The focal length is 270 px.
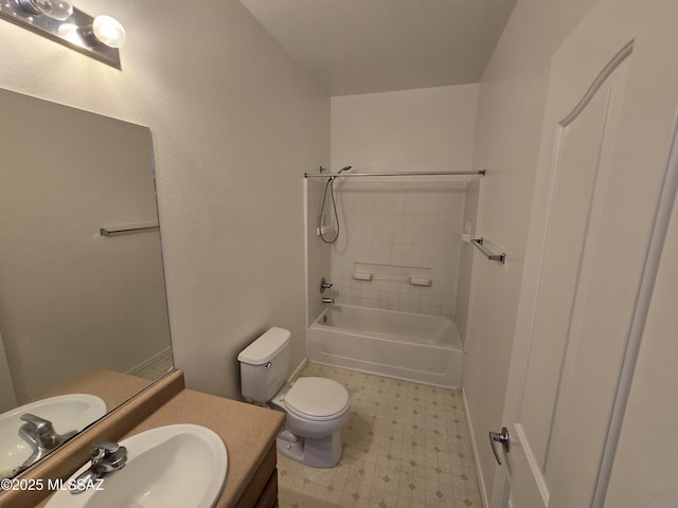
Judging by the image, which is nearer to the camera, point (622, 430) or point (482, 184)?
point (622, 430)

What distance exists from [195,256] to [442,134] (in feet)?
7.98

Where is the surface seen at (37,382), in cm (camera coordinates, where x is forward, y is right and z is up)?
(78, -85, -36)

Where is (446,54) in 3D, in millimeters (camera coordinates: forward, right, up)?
(1978, 775, 1439)

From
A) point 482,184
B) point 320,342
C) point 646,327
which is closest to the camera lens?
point 646,327

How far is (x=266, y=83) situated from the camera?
5.71ft

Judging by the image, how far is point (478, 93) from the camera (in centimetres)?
245

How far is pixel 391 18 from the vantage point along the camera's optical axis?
1.59m

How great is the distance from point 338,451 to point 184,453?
106 cm

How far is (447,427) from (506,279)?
1.32 metres

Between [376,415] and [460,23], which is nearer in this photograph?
[460,23]

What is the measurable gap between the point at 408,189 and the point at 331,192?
819mm

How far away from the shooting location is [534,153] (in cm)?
105

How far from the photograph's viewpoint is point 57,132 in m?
0.79

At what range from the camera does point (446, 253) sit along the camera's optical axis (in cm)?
282

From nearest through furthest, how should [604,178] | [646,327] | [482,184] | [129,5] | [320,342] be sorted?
1. [646,327]
2. [604,178]
3. [129,5]
4. [482,184]
5. [320,342]

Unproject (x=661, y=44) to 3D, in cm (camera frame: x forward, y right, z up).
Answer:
(34, 40, 26)

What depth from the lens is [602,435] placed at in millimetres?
408

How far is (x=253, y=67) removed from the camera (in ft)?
5.30

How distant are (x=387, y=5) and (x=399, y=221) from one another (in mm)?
1777

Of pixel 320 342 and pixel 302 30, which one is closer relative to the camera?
pixel 302 30

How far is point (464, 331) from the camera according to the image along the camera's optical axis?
2.32 m

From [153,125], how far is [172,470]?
4.02 feet
